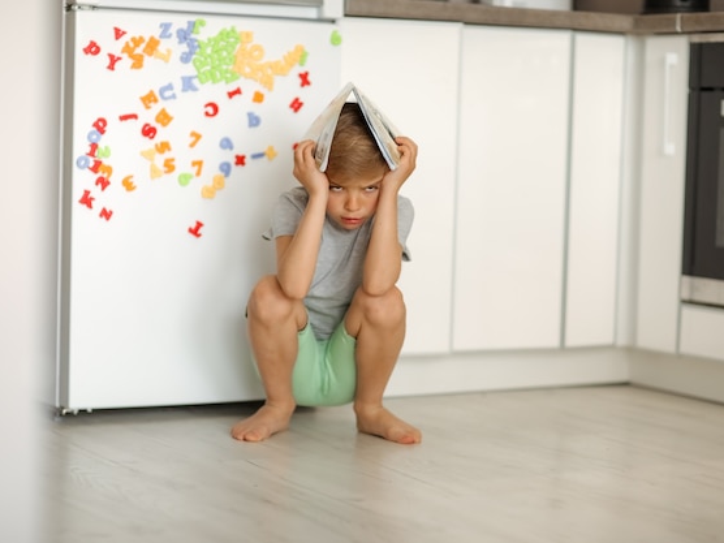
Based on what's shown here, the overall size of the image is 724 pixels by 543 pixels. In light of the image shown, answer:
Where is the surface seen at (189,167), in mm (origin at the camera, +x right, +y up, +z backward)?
(-345, 208, -2838)

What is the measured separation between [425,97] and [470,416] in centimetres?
70

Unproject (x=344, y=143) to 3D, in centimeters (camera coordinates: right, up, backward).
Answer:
(-3, 24, -262)

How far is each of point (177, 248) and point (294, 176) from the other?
314 mm

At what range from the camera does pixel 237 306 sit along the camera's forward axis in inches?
114

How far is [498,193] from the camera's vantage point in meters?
3.21

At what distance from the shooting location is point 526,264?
3.26m

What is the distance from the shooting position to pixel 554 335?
10.8 feet

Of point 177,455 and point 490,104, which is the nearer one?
point 177,455

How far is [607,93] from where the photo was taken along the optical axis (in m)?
3.32

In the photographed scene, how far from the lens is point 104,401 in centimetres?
281

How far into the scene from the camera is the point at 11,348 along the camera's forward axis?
3.71 metres

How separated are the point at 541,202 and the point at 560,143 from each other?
0.14m

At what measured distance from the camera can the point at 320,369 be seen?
278 cm

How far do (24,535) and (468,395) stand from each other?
1460mm

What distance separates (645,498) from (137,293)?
108cm

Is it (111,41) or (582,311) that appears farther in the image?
(582,311)

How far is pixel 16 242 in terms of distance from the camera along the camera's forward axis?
5.39 metres

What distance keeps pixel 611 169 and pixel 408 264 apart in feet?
1.92

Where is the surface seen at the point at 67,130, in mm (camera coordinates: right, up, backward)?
(-577, 275, -2772)
